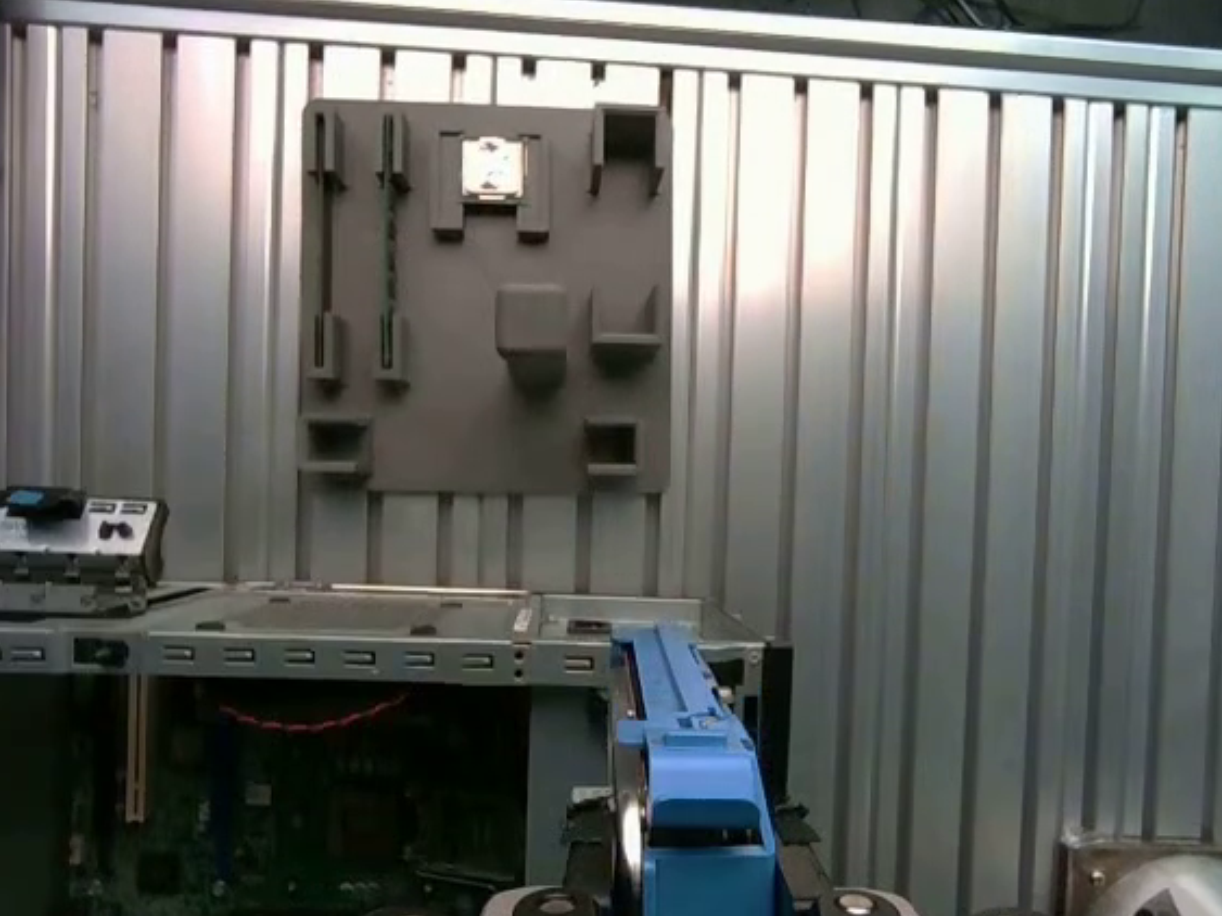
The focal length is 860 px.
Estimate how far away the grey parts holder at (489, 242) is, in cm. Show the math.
Physical span: about 21.7 cm
Opposite edges: (483, 491), (489, 106)
Span in the image = sqrt((489 - 483)^2 + (491 - 106)^2) = 385 px
Depth = focal length * physical span / span in the image = 860 * 21.7 / 385 = 48.5 cm
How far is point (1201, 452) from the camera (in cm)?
52.9
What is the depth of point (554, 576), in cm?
49.8
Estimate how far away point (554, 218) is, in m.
0.486
